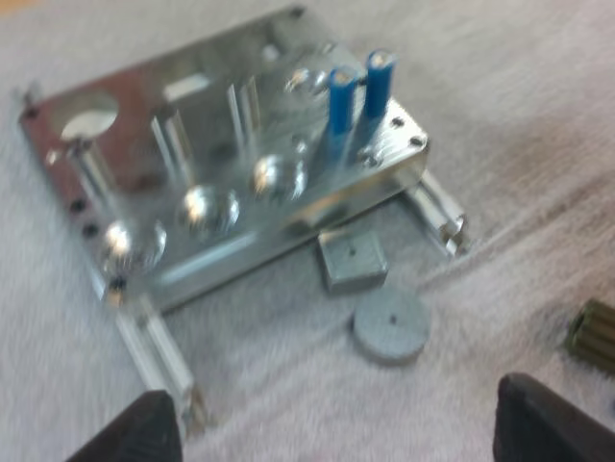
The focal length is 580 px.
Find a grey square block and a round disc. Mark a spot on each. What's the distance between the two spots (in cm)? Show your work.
Grey square block: pixel (356, 264), depth: about 39.6 cm
Round disc: pixel (391, 318), depth: about 37.7 cm
Gap across the image: about 4.0 cm
Depth gap = 39.6 - 37.7 = 1.9 cm
Distance = sqrt(gap across the image^2 + depth gap^2) = sqrt(4.0^2 + 1.9^2) = 4.4 cm
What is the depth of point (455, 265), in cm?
42.7
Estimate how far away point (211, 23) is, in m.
0.56
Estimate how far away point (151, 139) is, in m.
0.41
